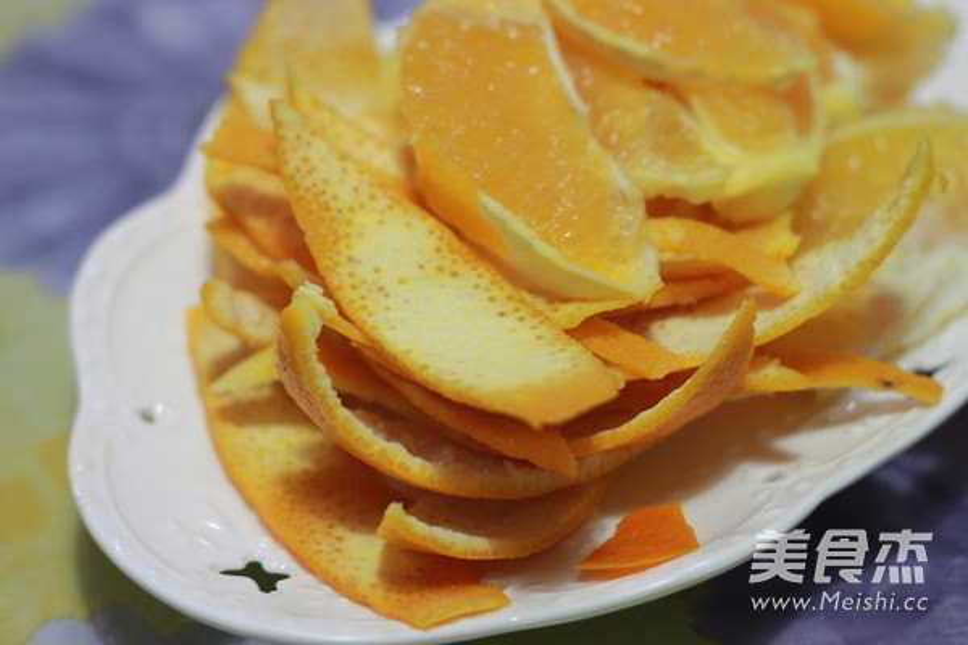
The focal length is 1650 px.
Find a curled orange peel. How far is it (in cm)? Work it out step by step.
Location: (429, 294)
Edge pixels: (275, 113), (571, 416)
Size in the image = √((571 - 275)² + (416 - 113)²) = 424 px
Real size ≈ 6.5 cm
Depth = focal length · real size / size in the image = 1650 · 6.5 / 424 = 25.3 cm
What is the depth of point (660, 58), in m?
0.284
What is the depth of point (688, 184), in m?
0.273
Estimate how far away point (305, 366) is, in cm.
24.0
